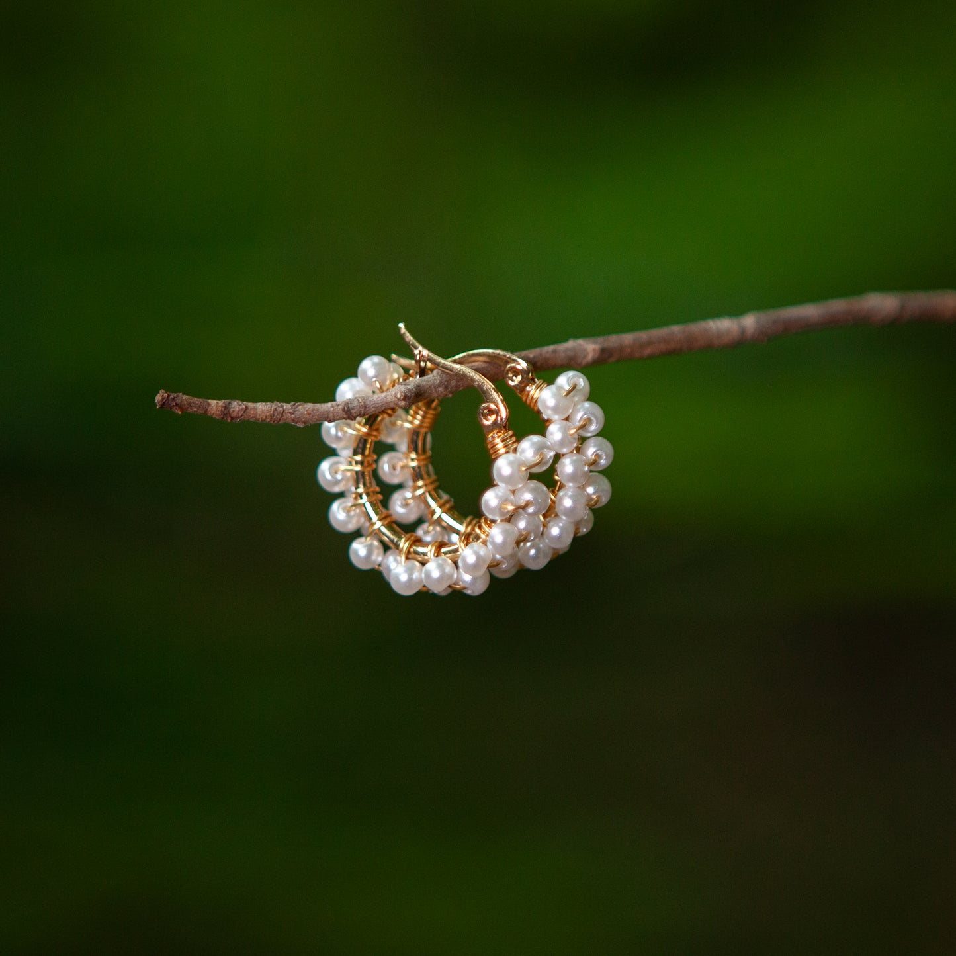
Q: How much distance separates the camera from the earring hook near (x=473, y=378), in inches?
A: roughly 5.6in
